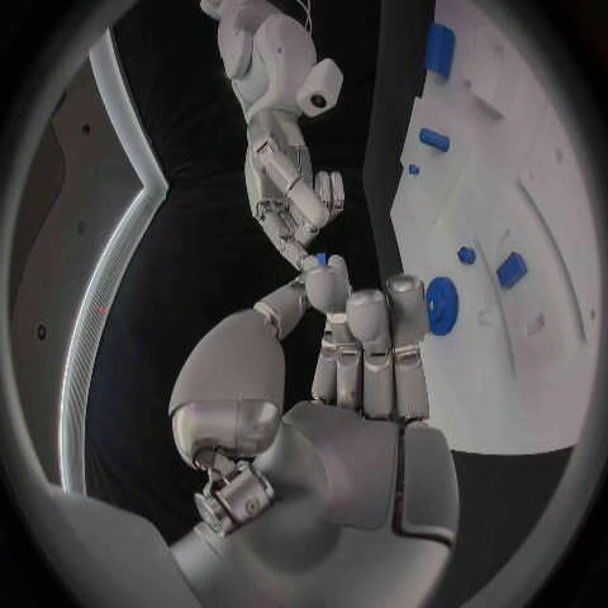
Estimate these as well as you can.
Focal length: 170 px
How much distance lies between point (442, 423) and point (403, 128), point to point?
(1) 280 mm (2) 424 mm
2
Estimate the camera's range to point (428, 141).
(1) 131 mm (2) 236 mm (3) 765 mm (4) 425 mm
1
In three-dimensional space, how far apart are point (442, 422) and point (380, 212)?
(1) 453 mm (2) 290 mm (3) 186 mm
1
